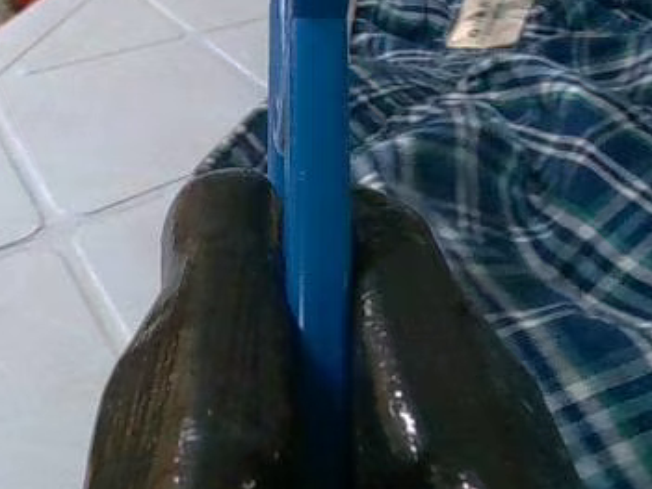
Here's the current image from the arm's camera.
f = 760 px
depth of the spot at x=532, y=28
[1] 290mm
[2] 197mm

[1] 290mm

how far is it the spot at x=4, y=71 to the spot at x=389, y=411
[1] 319mm
[2] 181mm
[3] 58mm
[4] 102mm

[1] 319mm

closest to cam between the spot at x=47, y=229 and the spot at x=4, y=71?
[1] the spot at x=4, y=71
[2] the spot at x=47, y=229

[2] the spot at x=47, y=229

